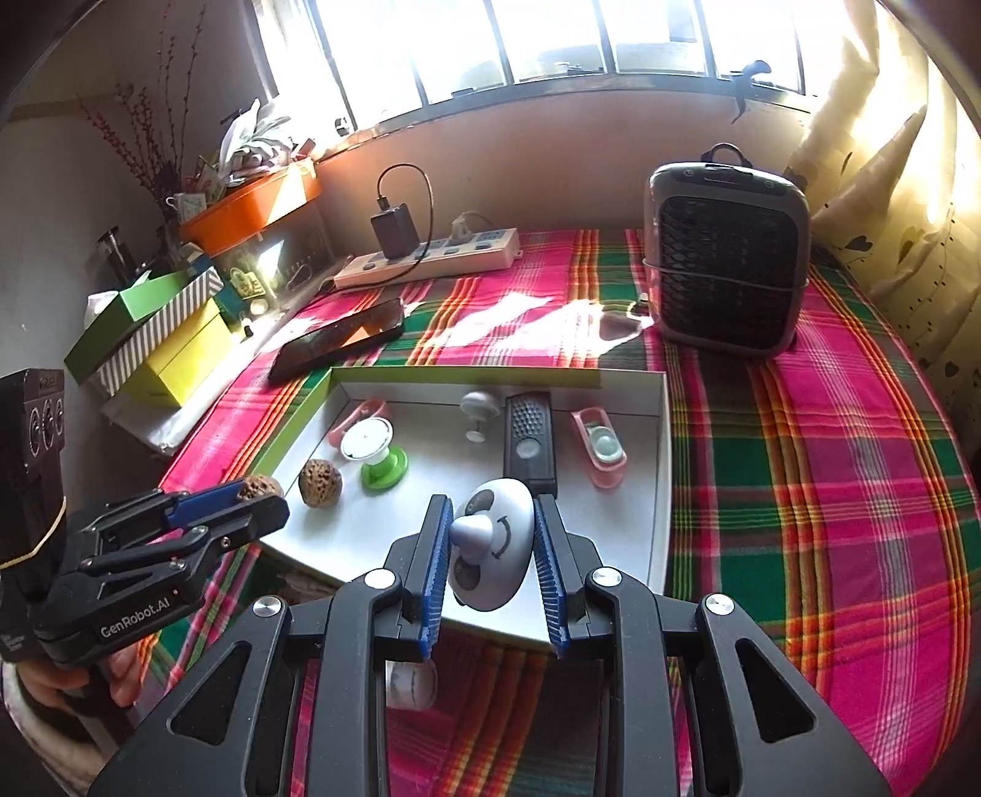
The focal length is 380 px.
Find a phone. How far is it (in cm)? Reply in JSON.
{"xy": [352, 336], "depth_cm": 35.5}
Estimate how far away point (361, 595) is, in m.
0.07
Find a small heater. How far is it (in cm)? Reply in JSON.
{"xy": [727, 233], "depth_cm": 17.5}
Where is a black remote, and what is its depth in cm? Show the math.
Pixel: (529, 444)
Endpoints: (505, 444), (553, 444)
Size in the image = 553 - 505 = 48 px
Physical size ≈ 2.5 cm
Distance = focal length × physical size / size in the image = 380 × 2.5 / 48 = 19.8 cm
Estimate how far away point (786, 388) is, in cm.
19.9
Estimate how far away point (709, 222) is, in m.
0.18
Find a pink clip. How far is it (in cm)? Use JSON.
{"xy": [373, 408], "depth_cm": 25.8}
